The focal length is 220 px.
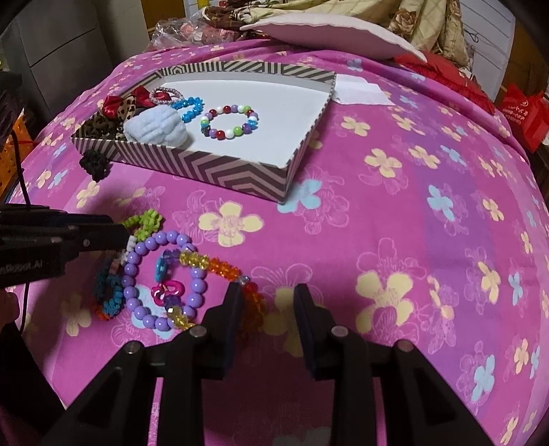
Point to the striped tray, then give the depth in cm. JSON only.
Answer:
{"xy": [210, 167], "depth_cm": 15.4}

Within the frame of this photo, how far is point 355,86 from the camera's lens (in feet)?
0.945

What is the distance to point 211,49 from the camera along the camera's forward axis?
0.493 m

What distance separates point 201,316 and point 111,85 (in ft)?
2.415

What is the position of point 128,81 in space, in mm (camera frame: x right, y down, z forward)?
(-400, -407, 420)

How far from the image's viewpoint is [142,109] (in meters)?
0.262

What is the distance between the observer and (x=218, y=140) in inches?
8.20

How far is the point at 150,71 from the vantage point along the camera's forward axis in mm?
441

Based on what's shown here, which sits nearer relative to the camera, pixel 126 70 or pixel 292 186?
pixel 292 186

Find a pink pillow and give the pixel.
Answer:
(329, 38)

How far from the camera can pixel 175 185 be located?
17.7 cm

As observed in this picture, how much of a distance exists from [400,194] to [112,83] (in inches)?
30.67

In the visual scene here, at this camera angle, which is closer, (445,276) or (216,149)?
(445,276)

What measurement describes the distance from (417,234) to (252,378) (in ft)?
0.516

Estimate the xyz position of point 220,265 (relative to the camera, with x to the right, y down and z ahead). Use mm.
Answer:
(-34, 26, 134)

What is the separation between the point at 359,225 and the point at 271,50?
506mm

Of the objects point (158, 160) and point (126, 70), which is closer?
point (158, 160)

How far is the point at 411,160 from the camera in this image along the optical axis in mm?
200

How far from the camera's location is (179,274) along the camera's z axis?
0.436 feet
